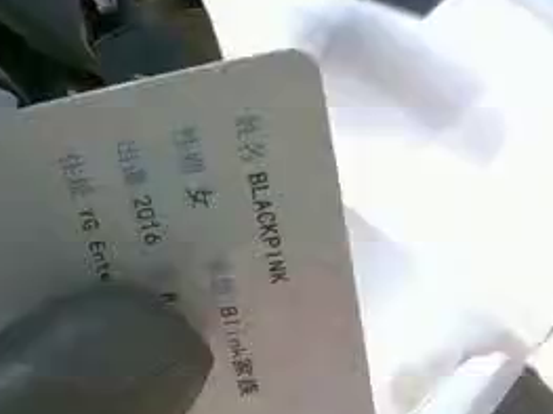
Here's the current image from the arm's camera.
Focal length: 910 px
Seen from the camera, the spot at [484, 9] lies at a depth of 49.0 centimetres.
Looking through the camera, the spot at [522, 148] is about 42.9 centimetres away.
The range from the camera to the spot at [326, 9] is 45.0 centimetres.
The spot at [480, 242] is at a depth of 38.6 centimetres.
